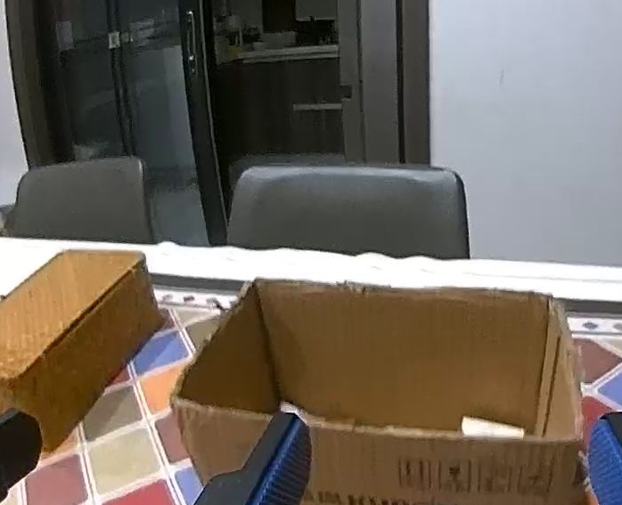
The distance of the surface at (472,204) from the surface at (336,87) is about 2.20 m.
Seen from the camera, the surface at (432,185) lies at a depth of 0.77 m.
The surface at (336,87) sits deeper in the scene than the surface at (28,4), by 1.69 m.
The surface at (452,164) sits 1.43 m from the camera.
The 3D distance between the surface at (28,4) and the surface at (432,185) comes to 1.82 m.
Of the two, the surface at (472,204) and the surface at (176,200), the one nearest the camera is the surface at (472,204).
